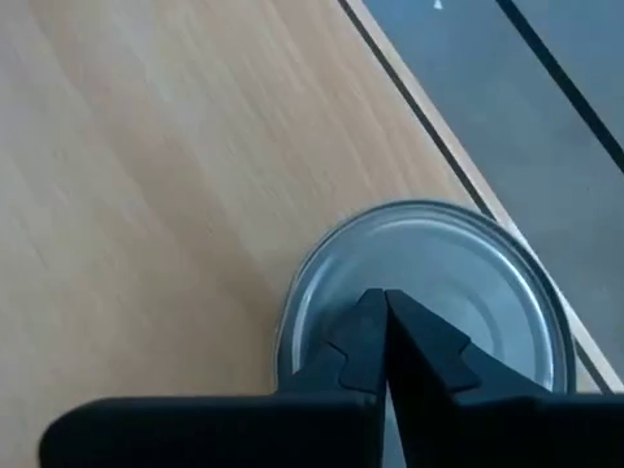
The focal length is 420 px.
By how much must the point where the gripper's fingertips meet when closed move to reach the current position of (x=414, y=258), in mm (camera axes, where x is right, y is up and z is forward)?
(10, 12, 12)

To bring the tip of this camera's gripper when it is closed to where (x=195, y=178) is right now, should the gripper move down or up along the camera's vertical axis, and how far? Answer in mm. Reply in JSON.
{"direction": "up", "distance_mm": 37}

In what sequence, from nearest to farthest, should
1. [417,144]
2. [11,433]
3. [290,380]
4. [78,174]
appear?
[290,380], [11,433], [78,174], [417,144]

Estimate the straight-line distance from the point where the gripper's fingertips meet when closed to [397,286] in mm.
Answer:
12

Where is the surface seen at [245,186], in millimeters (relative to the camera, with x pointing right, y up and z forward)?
(-22, 16, 145)

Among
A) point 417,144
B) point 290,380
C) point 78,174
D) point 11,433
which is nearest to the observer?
point 290,380

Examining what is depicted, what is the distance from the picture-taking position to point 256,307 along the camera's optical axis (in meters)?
0.134

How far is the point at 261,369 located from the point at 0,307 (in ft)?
0.242

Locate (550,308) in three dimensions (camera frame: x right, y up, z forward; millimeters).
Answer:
(69, -22, 117)

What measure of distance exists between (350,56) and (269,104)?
4.1cm

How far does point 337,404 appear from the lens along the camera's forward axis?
0.035m

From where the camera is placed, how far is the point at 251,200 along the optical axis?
144 mm

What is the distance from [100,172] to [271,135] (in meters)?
0.056

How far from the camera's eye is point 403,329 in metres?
0.081

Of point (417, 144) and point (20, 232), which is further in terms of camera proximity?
point (417, 144)

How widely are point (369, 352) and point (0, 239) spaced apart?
11.5 cm

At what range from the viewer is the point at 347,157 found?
155 mm

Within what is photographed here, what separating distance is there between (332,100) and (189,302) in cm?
8.9

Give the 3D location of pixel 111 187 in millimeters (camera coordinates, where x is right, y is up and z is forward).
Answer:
(-62, 14, 137)

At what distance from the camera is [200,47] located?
6.17 inches

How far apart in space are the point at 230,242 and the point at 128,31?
84mm

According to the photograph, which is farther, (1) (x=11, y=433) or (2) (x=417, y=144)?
(2) (x=417, y=144)

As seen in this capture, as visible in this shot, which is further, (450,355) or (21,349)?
(21,349)

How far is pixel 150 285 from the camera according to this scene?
0.131m

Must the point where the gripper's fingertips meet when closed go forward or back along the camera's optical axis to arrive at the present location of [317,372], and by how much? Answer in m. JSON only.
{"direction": "back", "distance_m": 0.043}

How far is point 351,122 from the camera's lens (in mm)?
160

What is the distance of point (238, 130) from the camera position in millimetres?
151
